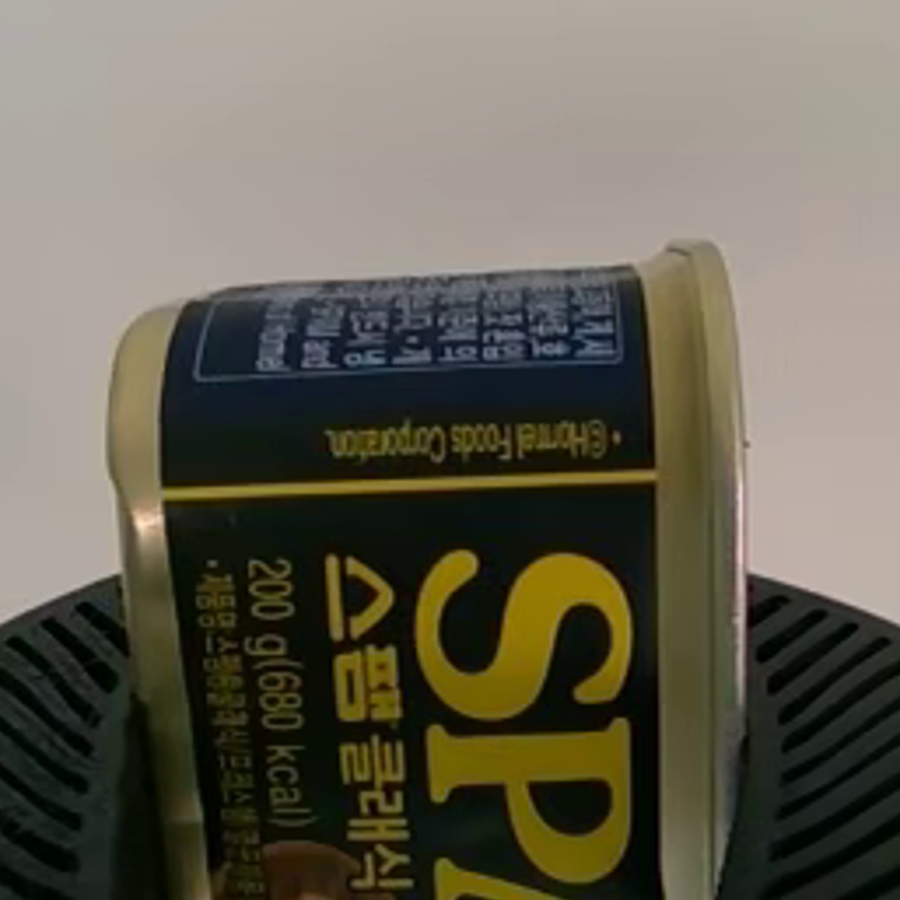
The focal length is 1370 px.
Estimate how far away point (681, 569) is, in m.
0.107
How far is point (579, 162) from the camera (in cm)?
37.9
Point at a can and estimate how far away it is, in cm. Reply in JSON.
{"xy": [435, 506], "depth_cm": 10.6}
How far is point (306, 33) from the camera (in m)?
0.365
